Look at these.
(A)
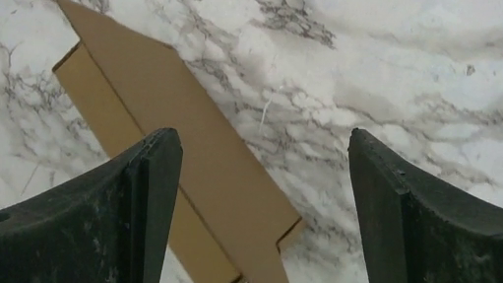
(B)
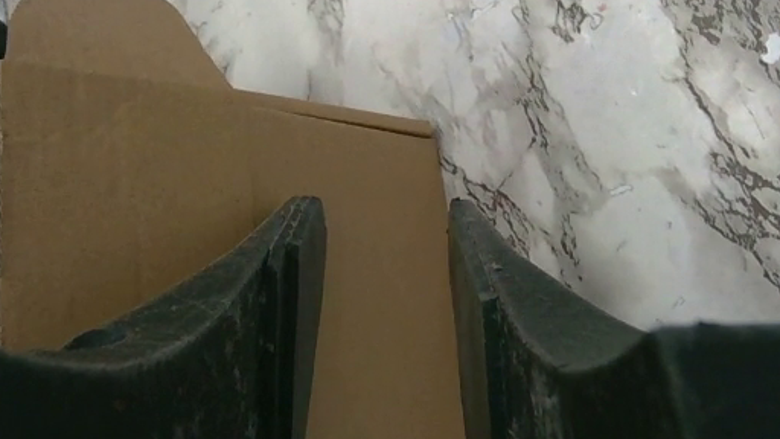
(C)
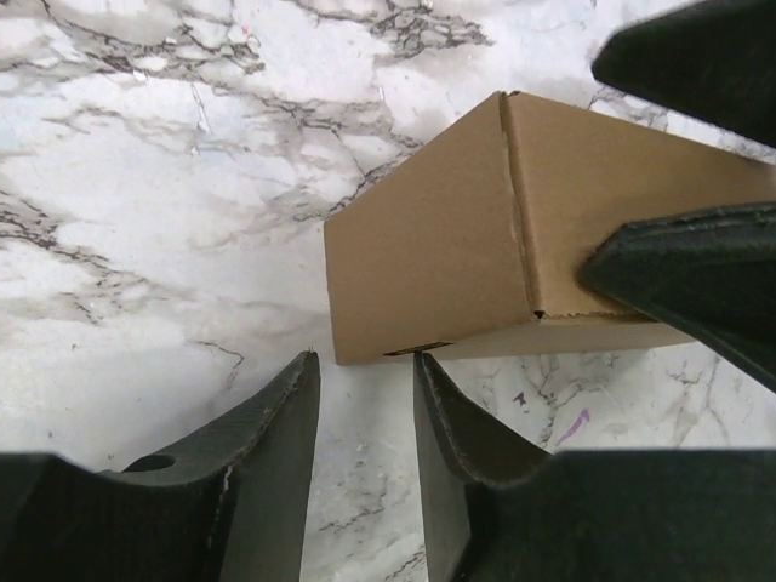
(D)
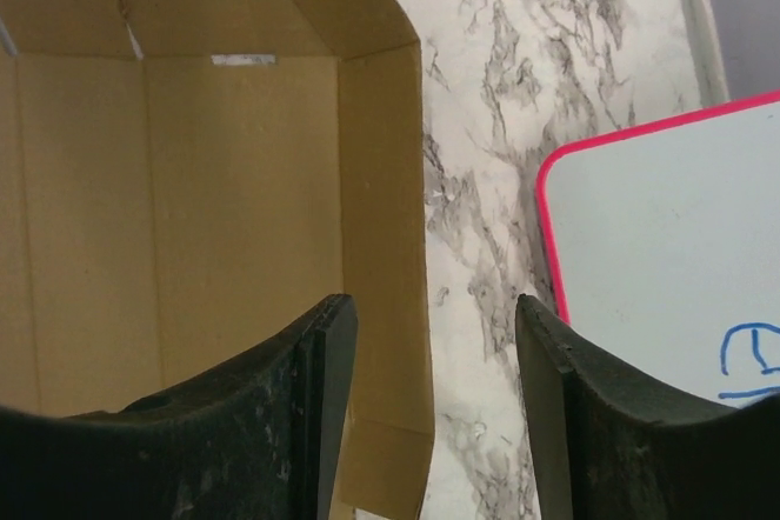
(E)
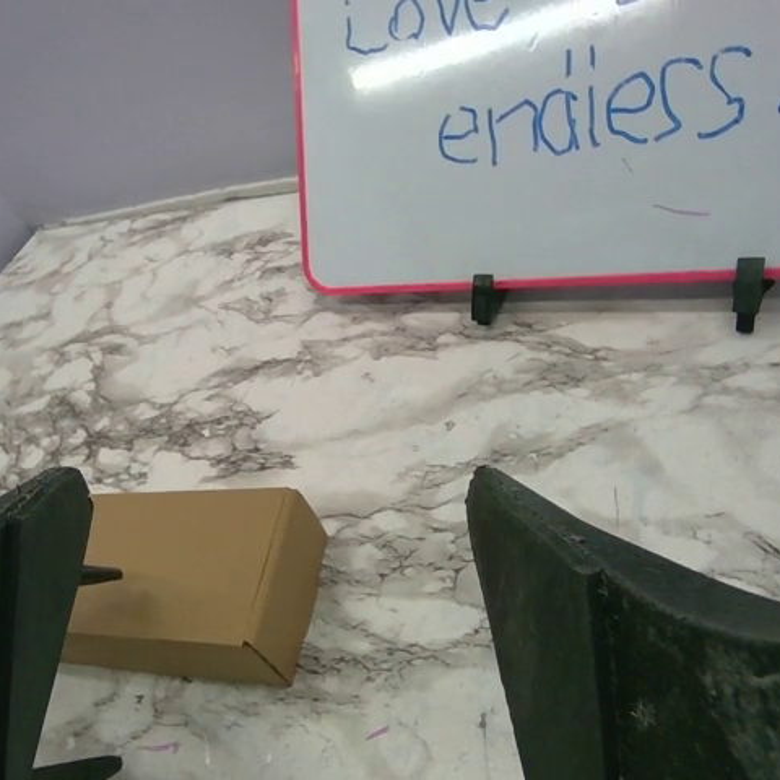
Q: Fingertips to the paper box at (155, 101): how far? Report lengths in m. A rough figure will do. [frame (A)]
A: around 0.12 m
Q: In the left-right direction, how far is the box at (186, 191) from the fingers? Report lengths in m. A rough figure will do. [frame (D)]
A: 0.12 m left
